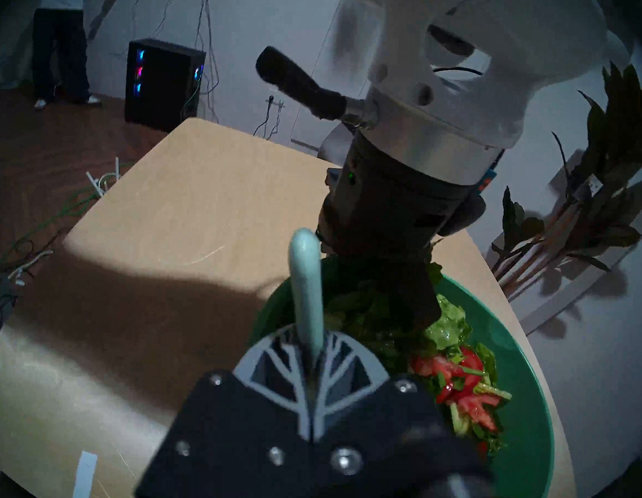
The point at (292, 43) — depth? 1819 millimetres
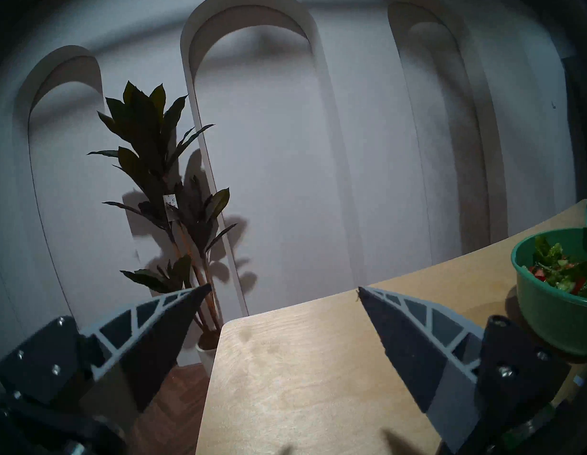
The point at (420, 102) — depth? 1564 millimetres
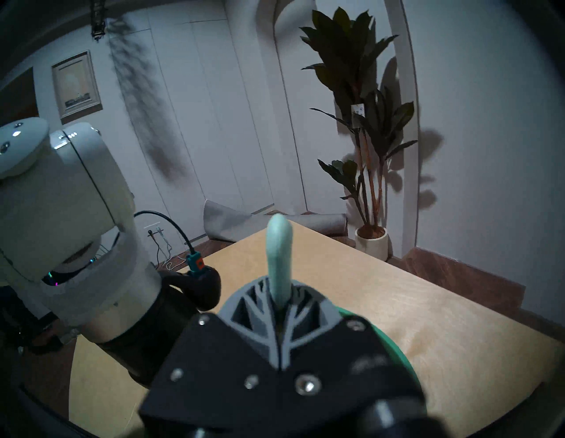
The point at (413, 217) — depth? 1402 millimetres
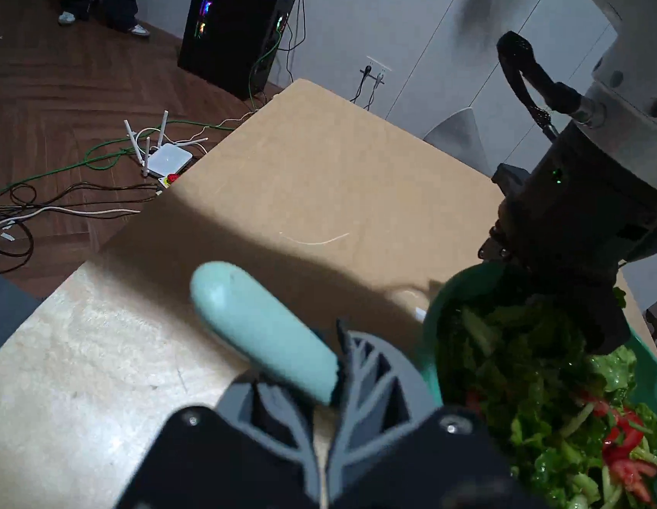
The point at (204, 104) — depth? 1841 millimetres
